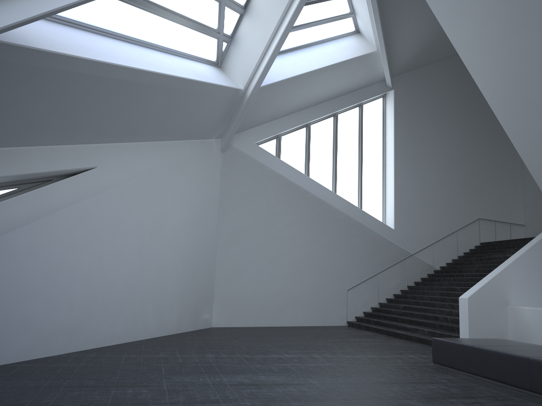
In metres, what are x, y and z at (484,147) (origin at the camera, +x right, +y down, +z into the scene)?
(10.03, -2.61, 22.77)

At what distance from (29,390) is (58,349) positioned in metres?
2.91

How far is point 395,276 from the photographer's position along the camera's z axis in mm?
19012

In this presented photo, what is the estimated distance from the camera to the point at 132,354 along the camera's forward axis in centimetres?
915

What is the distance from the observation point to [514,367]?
6747 mm

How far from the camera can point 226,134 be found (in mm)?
15392

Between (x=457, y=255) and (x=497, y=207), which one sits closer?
(x=457, y=255)

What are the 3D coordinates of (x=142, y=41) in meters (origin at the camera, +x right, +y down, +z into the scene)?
(-2.81, -3.53, 10.62)

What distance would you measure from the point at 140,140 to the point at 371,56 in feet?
32.0

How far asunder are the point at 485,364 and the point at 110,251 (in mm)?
7371

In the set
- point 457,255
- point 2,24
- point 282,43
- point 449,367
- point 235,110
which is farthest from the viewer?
point 457,255

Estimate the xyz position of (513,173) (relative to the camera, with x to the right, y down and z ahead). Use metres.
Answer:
(11.85, -1.43, 23.66)

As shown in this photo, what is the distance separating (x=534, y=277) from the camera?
43.6ft

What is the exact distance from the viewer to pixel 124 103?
9864mm

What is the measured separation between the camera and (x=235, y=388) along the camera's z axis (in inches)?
258

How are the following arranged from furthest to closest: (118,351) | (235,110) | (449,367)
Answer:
(235,110)
(118,351)
(449,367)

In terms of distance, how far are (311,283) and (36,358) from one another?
10.2 meters

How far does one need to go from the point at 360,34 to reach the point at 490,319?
1097 centimetres

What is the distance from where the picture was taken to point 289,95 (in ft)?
53.4

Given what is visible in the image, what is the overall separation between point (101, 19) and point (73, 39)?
1.21 meters

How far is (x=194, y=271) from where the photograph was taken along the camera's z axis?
45.6 feet

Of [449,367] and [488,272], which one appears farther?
[488,272]
